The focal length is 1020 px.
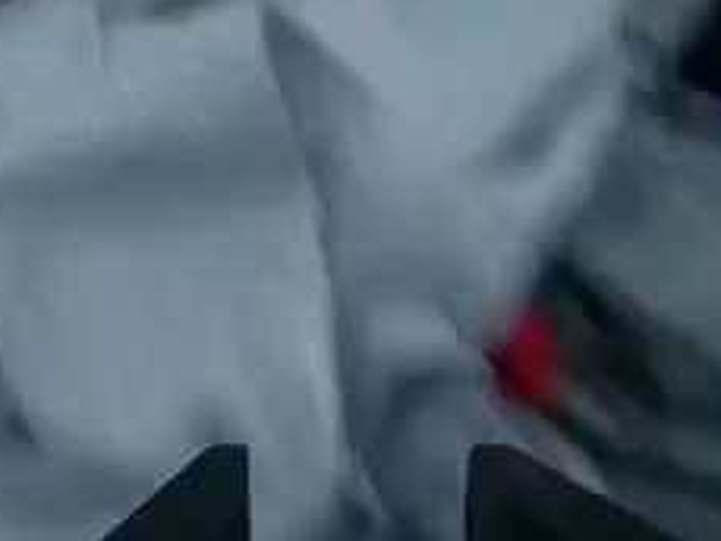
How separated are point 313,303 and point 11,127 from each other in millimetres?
85

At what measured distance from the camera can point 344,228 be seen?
9.56 inches

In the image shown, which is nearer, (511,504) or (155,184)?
(511,504)

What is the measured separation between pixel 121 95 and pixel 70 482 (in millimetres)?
92

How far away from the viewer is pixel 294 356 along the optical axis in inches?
8.43

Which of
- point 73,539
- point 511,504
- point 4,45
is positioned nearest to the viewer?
point 511,504

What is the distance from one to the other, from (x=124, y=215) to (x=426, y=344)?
0.075 meters

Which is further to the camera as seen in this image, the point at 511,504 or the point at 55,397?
the point at 55,397

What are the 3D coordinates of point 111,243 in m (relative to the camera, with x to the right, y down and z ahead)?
(-0.056, -0.006, 0.227)

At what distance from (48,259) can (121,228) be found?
0.018 metres

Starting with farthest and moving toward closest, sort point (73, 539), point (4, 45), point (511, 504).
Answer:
point (4, 45)
point (73, 539)
point (511, 504)

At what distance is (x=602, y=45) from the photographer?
0.277 meters

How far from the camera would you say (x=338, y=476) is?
204 millimetres

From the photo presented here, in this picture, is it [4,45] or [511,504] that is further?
[4,45]

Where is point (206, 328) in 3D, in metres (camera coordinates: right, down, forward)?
(-0.033, 0.013, 0.218)

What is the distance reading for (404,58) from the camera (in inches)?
9.92

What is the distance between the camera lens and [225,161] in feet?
0.773

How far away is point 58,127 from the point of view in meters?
0.237

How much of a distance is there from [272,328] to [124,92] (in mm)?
70

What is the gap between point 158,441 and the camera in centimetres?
20.8

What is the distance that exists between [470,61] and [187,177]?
0.076 meters

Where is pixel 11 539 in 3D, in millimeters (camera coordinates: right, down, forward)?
(-72, 55, 202)

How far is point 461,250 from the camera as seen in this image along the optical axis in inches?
9.58
